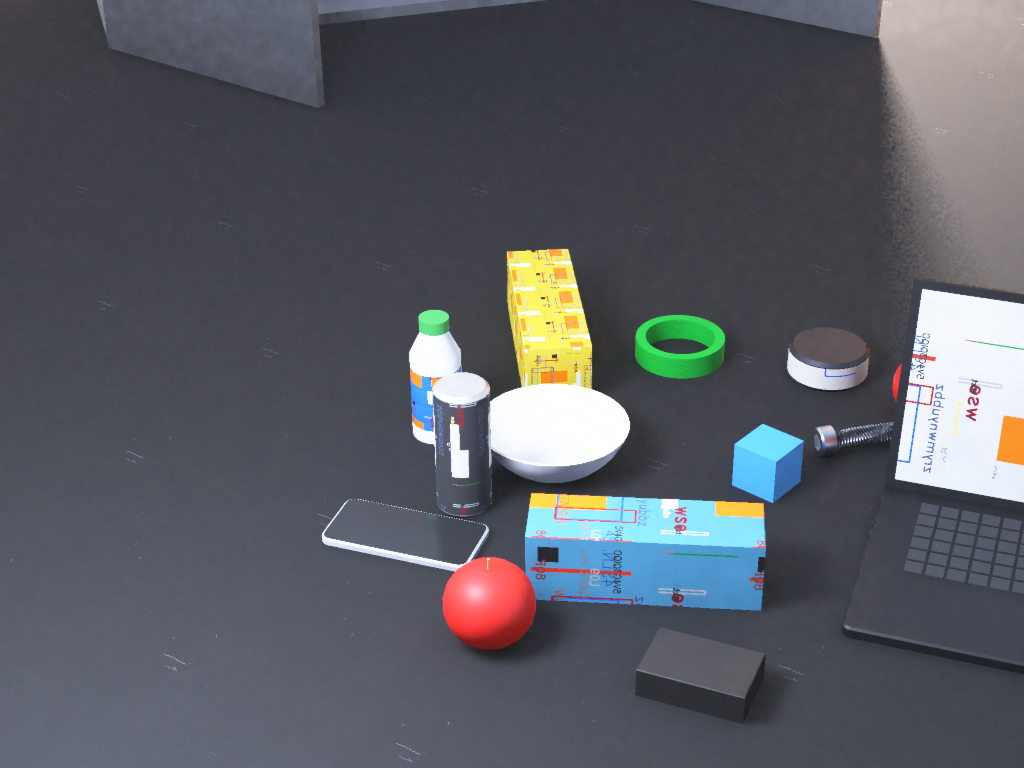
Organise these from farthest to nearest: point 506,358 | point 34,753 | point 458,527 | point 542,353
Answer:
point 506,358, point 542,353, point 458,527, point 34,753

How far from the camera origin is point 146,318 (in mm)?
2033

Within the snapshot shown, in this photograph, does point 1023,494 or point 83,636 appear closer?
point 83,636

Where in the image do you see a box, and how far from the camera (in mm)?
[700, 675], 1452 mm

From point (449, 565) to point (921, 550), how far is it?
43.0 cm

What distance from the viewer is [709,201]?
2281mm

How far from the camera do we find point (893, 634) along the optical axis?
1.520 metres

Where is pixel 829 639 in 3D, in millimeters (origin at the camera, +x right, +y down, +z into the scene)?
(274, 220, 1534)

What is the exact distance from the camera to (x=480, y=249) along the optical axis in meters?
2.172

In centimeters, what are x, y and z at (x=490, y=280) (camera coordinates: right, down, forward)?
(-2.5, -12.2, 210.3)

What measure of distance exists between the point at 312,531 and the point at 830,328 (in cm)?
62.1

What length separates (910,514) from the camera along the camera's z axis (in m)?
1.669

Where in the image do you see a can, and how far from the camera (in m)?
[462,444], 1.645 m

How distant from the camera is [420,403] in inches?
70.18

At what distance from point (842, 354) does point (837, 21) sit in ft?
3.529

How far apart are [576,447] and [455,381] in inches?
7.62

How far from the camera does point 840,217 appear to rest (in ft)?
7.340

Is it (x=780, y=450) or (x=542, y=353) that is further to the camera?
(x=542, y=353)

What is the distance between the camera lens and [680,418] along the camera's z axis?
1.839 metres
